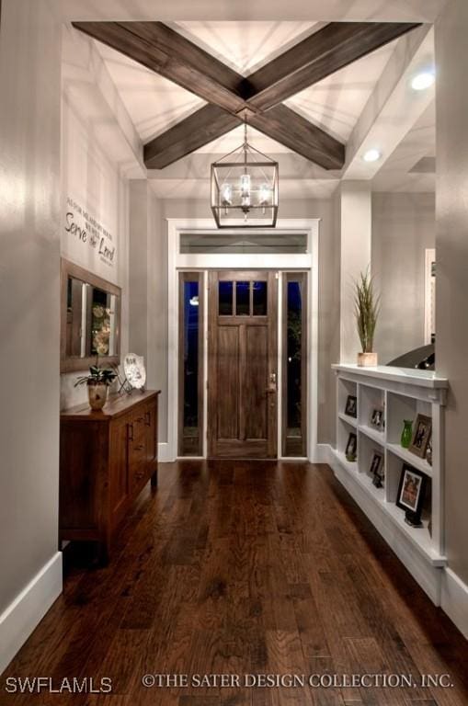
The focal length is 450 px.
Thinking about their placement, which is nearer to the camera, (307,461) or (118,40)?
(118,40)

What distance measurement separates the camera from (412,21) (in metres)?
2.50

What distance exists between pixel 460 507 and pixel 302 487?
2232 mm

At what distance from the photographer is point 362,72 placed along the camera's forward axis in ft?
11.3

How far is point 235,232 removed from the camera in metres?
5.32

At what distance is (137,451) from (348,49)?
322cm

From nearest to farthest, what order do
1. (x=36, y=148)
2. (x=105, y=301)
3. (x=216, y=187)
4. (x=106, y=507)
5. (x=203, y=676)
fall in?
(x=203, y=676), (x=36, y=148), (x=106, y=507), (x=216, y=187), (x=105, y=301)

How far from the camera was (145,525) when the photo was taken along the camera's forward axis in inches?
130

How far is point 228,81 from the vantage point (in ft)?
11.3

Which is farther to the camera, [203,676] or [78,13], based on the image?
[78,13]

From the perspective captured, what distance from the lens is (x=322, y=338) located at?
5.21m

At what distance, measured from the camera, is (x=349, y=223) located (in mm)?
4777

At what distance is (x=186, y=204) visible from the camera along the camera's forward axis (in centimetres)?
523

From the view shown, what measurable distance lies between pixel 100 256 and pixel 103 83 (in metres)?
1.34

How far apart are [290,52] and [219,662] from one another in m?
3.72

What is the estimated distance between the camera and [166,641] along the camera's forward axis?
6.48 ft

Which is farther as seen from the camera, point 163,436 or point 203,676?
point 163,436

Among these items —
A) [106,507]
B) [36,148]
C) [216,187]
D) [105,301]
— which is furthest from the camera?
[105,301]

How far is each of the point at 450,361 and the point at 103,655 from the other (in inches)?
81.8

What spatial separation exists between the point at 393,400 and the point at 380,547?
0.98 m

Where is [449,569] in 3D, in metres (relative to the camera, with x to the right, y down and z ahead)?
(1.05, 1.06, 2.19)

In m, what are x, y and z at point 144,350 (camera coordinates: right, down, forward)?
(-0.96, -0.02, 4.85)

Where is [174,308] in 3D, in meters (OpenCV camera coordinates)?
(-0.70, -0.52, 5.24)
